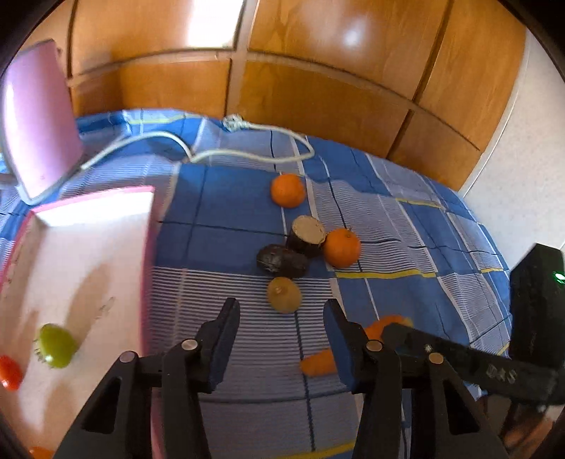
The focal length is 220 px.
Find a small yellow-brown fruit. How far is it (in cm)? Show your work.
Pixel: (284, 295)
Opposite edges: (270, 281), (297, 309)
Size in pixels = √((297 − 270)² + (309 − 281)²) = 39 px
Real size ≈ 2.9 cm
Depth = focal length × real size ÷ size in pixels = 220 × 2.9 ÷ 39 = 16.4 cm
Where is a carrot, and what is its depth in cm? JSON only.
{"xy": [318, 364], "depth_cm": 12.8}
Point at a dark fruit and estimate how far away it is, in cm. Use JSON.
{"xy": [283, 260], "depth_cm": 16.8}
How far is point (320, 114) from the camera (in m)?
0.367
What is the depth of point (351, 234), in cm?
19.8
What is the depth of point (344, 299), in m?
0.185
